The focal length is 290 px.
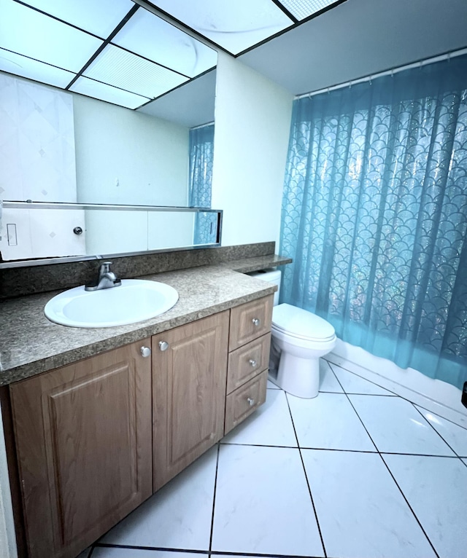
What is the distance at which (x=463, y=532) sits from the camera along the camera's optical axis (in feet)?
3.62

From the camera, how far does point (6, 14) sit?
98cm

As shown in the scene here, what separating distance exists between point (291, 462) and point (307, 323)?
779mm

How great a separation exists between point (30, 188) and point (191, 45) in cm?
109

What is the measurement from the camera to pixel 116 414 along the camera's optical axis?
0.89 metres

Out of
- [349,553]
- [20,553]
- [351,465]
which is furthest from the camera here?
[351,465]

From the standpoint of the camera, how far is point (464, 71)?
4.72 feet

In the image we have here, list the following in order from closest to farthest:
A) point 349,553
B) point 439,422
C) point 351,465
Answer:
point 349,553, point 351,465, point 439,422

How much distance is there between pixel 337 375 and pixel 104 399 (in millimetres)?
1728

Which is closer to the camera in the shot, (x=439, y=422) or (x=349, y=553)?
(x=349, y=553)

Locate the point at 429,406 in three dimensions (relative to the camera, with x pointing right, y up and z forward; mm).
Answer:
(1209, -786, 1764)

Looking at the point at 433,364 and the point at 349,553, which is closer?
the point at 349,553

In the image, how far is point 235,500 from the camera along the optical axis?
1.18 meters

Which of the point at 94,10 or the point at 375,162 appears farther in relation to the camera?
the point at 375,162

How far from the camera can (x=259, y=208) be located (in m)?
2.11

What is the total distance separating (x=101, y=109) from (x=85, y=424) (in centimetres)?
121

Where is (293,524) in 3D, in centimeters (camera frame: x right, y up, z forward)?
(23, -95, 111)

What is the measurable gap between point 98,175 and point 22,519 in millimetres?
1177

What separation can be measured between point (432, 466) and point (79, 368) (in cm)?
165

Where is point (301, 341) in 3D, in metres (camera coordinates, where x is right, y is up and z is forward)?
(0.40, -0.37, 1.69)

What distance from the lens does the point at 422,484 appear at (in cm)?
129

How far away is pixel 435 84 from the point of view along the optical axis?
1.52 metres

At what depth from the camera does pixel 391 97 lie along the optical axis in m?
1.66
